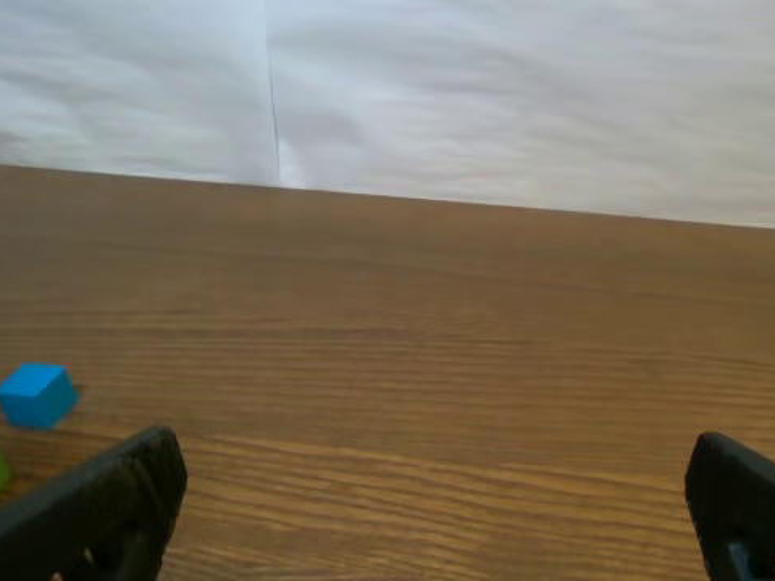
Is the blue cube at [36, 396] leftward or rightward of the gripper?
Left
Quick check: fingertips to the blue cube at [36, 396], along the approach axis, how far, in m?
0.16 m
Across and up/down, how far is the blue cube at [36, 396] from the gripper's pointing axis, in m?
0.23 m to the left, 0.12 m down
